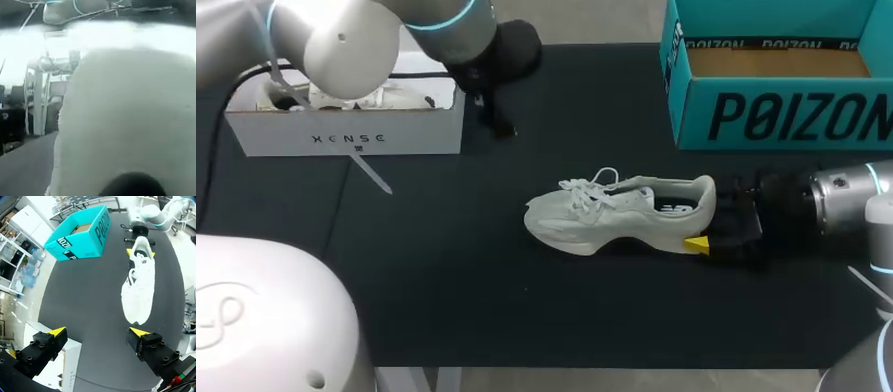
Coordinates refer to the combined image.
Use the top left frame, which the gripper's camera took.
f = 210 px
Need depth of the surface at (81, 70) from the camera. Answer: 72 millimetres.
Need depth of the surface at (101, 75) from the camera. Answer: 68 millimetres.
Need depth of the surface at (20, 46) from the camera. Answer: 4131 millimetres.
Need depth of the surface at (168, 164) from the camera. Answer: 60 millimetres.
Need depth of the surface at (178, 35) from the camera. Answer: 4416 millimetres.
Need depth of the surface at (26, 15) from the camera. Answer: 4226 millimetres.
